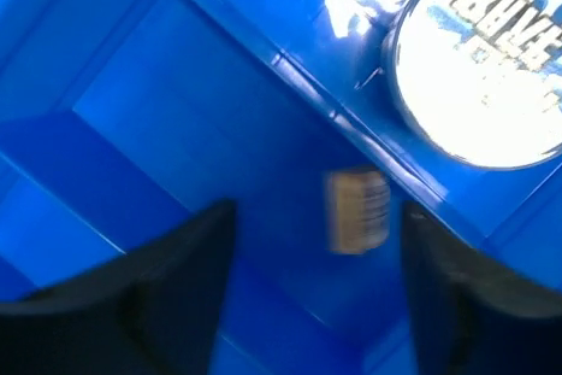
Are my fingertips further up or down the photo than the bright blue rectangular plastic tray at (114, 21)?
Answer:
Down
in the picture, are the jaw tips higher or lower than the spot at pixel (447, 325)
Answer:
Higher
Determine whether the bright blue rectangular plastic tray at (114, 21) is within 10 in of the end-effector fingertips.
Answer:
Yes
